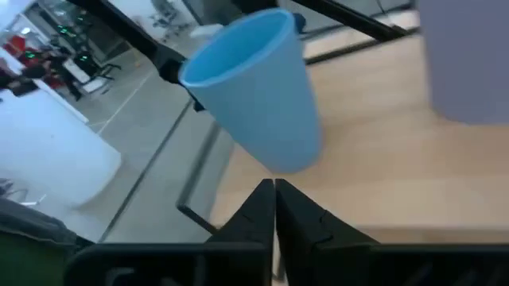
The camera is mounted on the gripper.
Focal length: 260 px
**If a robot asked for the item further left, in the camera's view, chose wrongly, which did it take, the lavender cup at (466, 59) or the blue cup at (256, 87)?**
The lavender cup.

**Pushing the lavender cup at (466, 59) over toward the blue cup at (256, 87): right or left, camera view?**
Left.

